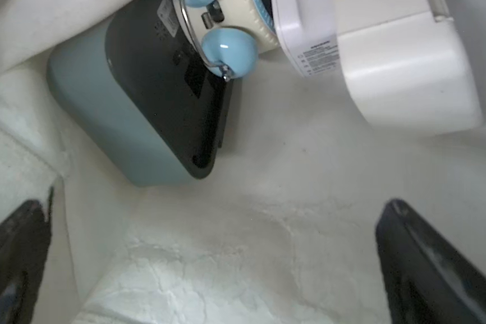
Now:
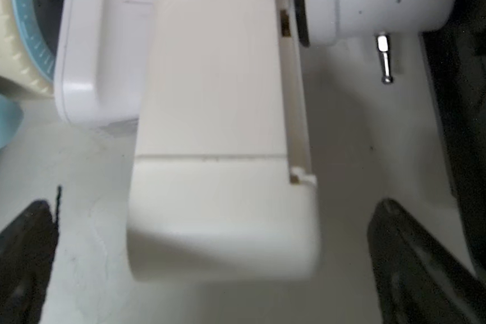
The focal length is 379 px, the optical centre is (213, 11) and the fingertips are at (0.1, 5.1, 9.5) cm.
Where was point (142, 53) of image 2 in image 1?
out of view
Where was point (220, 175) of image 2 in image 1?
[392, 29]
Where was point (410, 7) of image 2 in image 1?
out of view
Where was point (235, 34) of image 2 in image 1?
out of view
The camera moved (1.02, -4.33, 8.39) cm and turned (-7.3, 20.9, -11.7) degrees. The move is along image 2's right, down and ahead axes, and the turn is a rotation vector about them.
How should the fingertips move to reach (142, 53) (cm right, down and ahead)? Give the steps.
Match in image 1: out of view, so can't triangulate
Estimated depth: about 12.1 cm
Right of the camera = (x - centre x) * depth / focal length = (142 - 213) * 12.1 / 379 = -2.3 cm
Down from the camera = (y - centre y) * depth / focal length = (53 - 11) * 12.1 / 379 = 1.3 cm
From the fingertips = (right, down, depth) - fingertips = (-2.3, 1.3, 12.1) - (0.1, 5.1, 9.5) = (-2.4, -3.8, 2.6) cm
Would closing now pinch that exact spot? no
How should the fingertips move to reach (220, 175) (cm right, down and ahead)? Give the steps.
Match in image 1: (392, 29)
Lens distortion: small
With the camera's turn undone = (392, 29) rotated by (7.3, -20.9, 11.7) degrees = (241, 0)
Parallax in y = 0 - 175 = -175 px
Pixels from centre = 0 - 11 = -11 px
Depth = (focal length * move down - pixels from centre * move ahead) / parallax = (379 * (-4.33) - (-11) * 8.39) / (-175) = (-1641.07 - (-92.29)) / (-175) = -1548.78 / (-175) = 8.9 cm
Right of the camera: about 0.2 cm
Down from the camera: about 3.6 cm
From the fingertips = (right, down, depth) - fingertips = (0.2, 3.6, 8.9) - (0.1, 5.1, 9.5) = (0.1, -1.5, -0.6) cm
Would closing now pinch that exact spot? maybe
